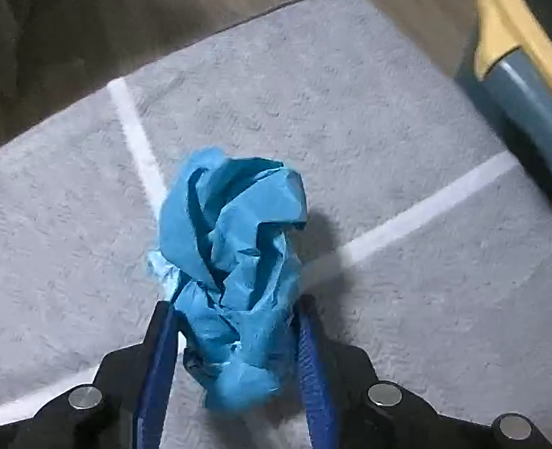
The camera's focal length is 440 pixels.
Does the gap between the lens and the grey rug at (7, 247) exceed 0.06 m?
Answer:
yes
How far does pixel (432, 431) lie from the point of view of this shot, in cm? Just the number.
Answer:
7.1
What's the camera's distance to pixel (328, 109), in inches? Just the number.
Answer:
6.5
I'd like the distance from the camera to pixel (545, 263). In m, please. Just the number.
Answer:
0.141
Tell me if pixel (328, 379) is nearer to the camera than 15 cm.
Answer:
yes
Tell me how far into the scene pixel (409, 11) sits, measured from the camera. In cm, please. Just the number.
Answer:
49.3
